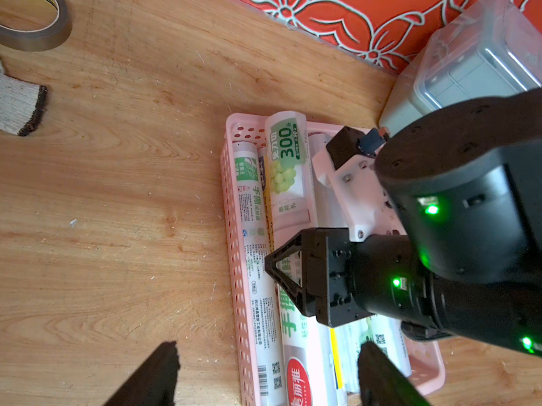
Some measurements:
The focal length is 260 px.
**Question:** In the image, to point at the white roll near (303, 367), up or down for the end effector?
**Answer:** Go down.

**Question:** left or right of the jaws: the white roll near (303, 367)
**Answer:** right

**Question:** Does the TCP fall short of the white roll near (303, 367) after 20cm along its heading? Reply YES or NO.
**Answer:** NO

